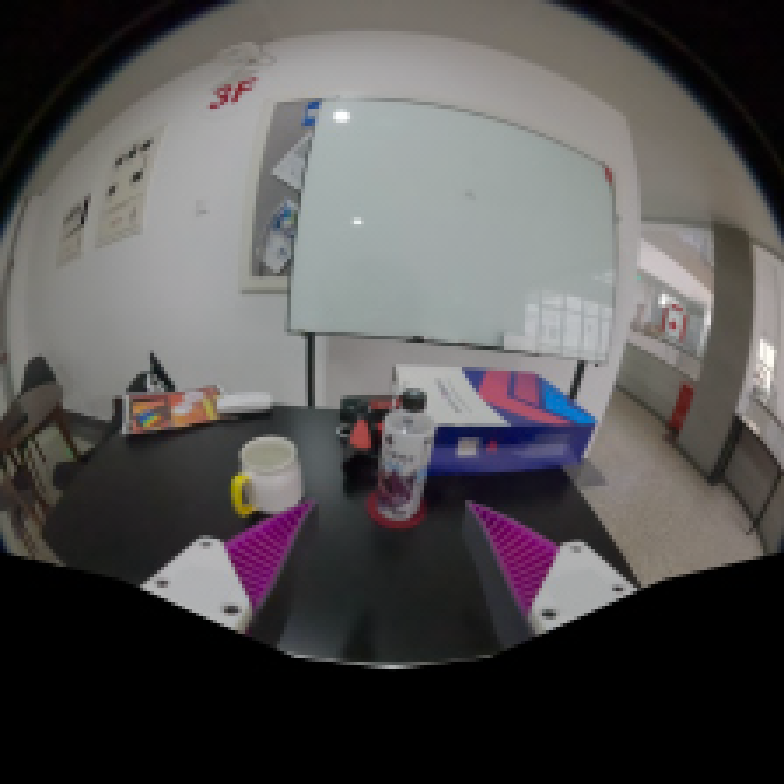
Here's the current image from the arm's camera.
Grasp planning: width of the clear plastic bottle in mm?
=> 57mm.
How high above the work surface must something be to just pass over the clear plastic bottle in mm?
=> 191mm.
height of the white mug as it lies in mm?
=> 86mm.
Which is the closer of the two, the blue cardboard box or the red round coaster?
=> The red round coaster.
